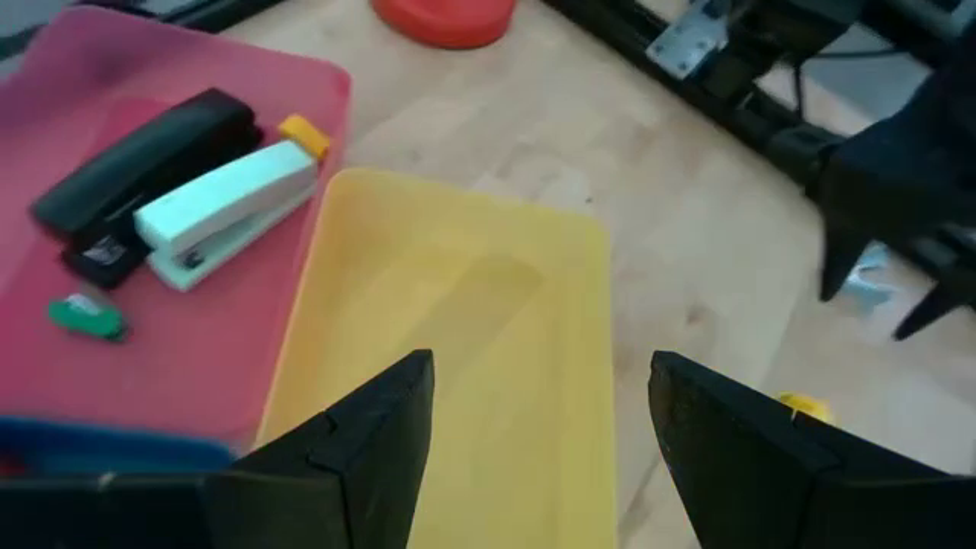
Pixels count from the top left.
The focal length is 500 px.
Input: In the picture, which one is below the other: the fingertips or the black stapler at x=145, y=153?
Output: In the picture, the fingertips are below the black stapler at x=145, y=153.
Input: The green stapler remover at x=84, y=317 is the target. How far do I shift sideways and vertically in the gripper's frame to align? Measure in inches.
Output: You'd move 9.7 inches left and 2.4 inches down.
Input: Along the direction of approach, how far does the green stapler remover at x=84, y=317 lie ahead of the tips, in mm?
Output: About 161 millimeters along the axis.
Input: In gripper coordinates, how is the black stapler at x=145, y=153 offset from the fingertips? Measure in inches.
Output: The gripper should go 8.7 inches left, 1.0 inches up and 8.2 inches forward.
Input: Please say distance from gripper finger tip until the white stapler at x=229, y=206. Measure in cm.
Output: 26.2 centimeters away.
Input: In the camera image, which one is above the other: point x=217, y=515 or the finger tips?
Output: In the camera image, the finger tips are above point x=217, y=515.
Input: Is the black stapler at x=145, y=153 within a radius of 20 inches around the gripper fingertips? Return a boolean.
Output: true
